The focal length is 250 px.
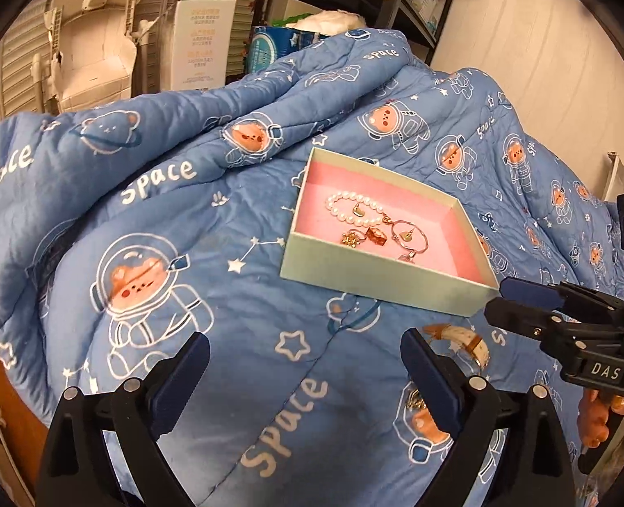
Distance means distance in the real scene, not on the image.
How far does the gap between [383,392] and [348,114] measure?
360 mm

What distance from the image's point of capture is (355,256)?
6.72 inches

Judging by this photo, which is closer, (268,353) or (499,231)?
(268,353)

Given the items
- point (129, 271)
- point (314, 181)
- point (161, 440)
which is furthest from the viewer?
point (314, 181)

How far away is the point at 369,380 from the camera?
0.508 feet

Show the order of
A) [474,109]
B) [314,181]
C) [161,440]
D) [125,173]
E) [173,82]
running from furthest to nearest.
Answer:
[173,82] → [474,109] → [314,181] → [125,173] → [161,440]

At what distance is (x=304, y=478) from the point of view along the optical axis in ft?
0.323

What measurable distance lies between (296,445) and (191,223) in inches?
7.09

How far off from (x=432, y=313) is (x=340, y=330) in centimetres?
9.6

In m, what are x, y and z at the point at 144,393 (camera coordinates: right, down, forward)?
(-0.054, 0.045, 0.058)

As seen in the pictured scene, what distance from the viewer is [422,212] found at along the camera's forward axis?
0.307 m

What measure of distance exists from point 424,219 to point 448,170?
13.8cm

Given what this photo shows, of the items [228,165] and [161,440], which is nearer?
[161,440]

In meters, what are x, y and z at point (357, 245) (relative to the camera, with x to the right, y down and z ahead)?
(0.045, -0.008, 0.245)

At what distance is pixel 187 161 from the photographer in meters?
0.204

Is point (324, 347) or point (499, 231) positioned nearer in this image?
point (324, 347)

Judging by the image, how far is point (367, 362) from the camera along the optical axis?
0.164 m

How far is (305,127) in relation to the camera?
292mm

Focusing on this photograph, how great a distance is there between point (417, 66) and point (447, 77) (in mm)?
96

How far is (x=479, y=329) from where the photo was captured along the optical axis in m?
0.211

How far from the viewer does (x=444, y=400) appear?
6.4cm

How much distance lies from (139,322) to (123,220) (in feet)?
0.270

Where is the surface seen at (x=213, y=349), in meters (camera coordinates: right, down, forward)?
(-0.060, 0.058, 0.137)
